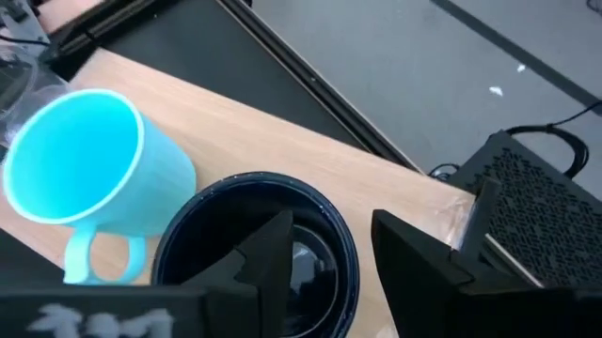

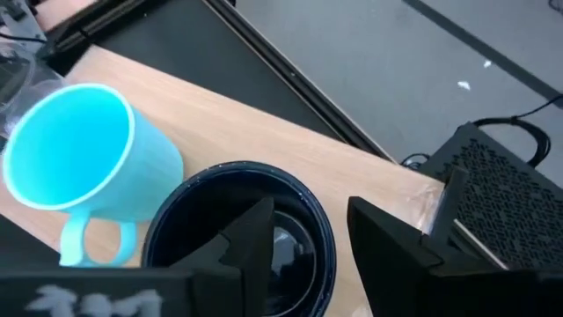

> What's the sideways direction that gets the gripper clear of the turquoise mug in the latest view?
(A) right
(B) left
(A) right
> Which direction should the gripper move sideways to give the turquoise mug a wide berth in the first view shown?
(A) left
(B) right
(B) right
